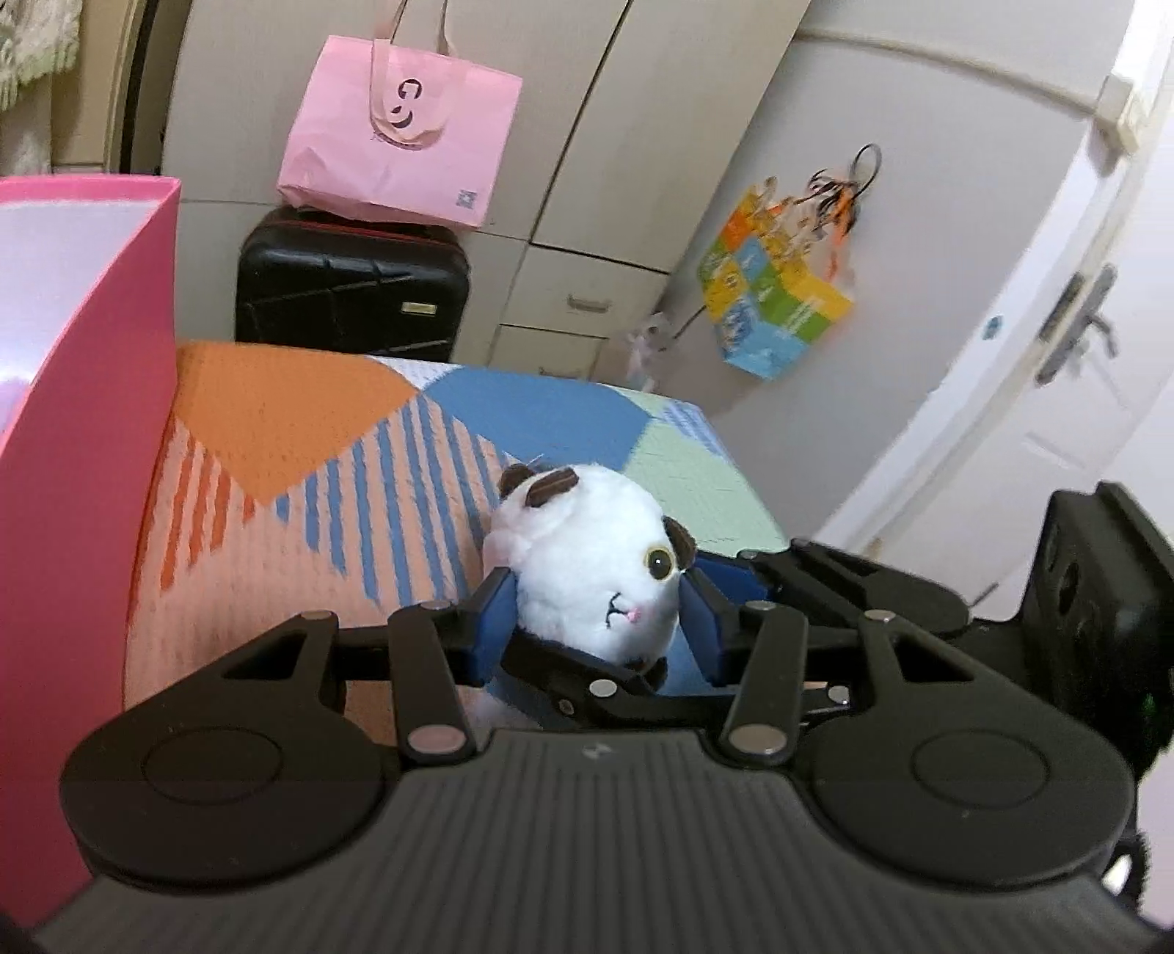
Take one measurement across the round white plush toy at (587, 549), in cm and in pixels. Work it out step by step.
True size: about 5.5 cm
Endpoints: (561, 642), (611, 470)
Apparent size = sqrt((611 - 561)^2 + (642 - 470)^2) = 179 px
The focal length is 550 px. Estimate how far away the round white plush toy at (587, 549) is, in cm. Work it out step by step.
Distance from the camera = focal length * true size / apparent size = 550 * 5.5 / 179 = 16.9 cm
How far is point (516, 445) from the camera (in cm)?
30.1
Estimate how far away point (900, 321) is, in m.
0.67
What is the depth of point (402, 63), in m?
0.61
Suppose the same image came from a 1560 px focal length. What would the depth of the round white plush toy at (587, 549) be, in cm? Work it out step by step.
Distance from the camera = focal length * true size / apparent size = 1560 * 5.5 / 179 = 47.9 cm
